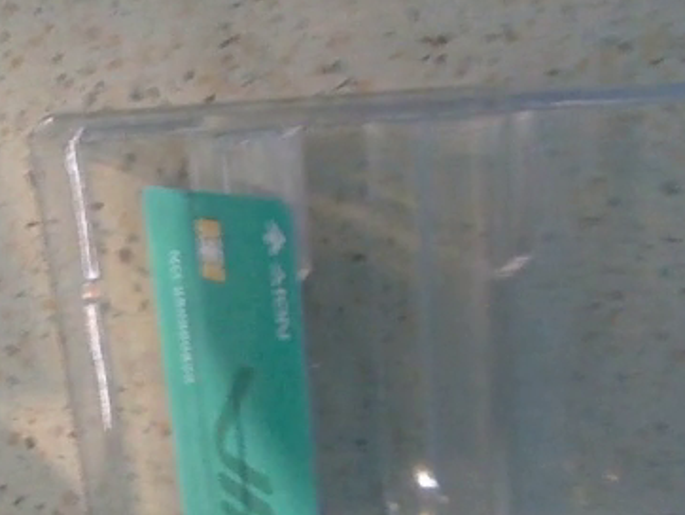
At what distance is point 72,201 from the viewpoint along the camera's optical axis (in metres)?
0.155

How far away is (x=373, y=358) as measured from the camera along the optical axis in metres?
0.170

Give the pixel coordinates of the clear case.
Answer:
[585,334]

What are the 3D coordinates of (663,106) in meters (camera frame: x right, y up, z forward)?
(0.072, 0.034, 0.167)

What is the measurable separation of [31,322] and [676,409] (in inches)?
6.04

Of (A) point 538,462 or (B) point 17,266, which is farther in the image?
(A) point 538,462

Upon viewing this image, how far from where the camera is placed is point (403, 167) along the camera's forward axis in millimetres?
162

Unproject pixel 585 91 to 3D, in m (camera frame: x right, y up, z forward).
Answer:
(0.054, 0.036, 0.164)

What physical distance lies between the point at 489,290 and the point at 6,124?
110 mm

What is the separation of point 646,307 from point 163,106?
0.119 meters

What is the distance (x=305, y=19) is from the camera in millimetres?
155

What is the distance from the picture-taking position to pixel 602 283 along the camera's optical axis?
0.173 meters

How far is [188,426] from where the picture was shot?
0.150m

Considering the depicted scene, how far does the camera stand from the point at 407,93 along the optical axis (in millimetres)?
160

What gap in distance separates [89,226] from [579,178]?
0.354ft

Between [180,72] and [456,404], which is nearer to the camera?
[180,72]

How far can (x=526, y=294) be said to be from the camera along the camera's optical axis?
0.171 metres
